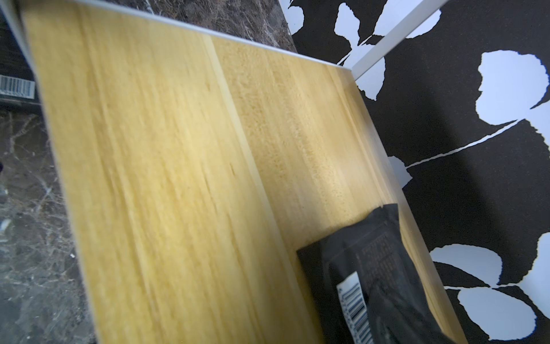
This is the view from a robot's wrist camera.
How much lateral travel brings the tool tip in line with the flat black barcoded tea bag at (371, 268)? In cm, please. Tell me briefly.
Answer:
About 5.1 cm right.
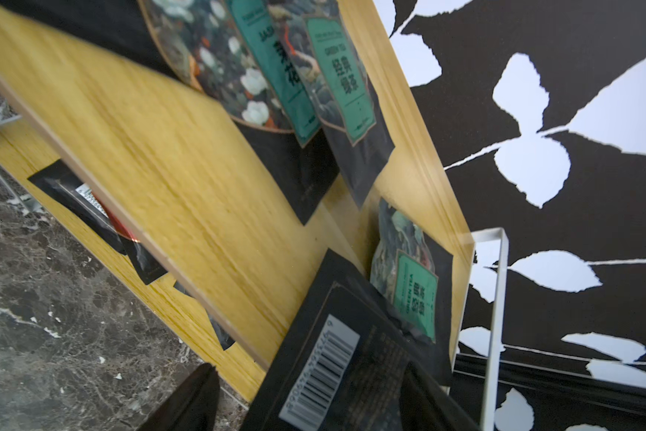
How much lateral travel brings the tool tip in line with the green-labelled sachet at (414, 288)? In cm, please. Tell me briefly.
Answer:
About 5.8 cm right.
